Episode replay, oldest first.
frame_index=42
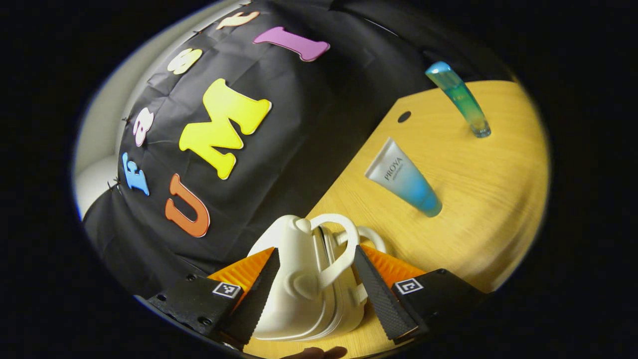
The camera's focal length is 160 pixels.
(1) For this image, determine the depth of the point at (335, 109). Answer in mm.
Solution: 450
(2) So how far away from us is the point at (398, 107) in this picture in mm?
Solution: 463
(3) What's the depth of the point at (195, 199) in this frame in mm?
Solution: 520
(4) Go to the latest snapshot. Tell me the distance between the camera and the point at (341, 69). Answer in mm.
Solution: 406
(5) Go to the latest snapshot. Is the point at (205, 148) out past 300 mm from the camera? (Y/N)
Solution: Y
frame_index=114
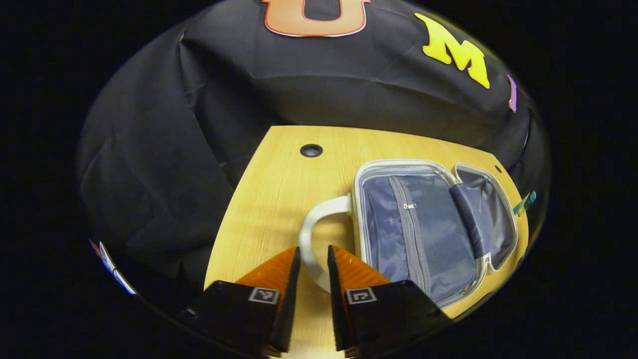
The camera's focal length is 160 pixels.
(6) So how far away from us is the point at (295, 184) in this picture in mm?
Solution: 264
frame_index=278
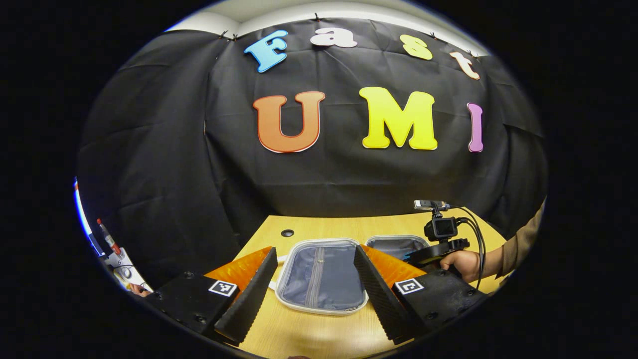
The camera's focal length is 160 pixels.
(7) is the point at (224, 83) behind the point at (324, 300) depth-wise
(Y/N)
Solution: Y
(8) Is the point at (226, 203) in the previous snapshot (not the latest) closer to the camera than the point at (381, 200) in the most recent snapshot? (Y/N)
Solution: Y
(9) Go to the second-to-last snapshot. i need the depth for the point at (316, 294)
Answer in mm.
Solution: 136
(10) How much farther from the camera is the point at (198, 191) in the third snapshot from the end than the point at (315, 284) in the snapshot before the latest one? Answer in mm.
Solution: 369
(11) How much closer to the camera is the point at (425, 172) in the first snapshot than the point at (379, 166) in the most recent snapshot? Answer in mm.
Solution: 336
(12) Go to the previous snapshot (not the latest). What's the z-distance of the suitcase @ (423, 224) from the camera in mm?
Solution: 168
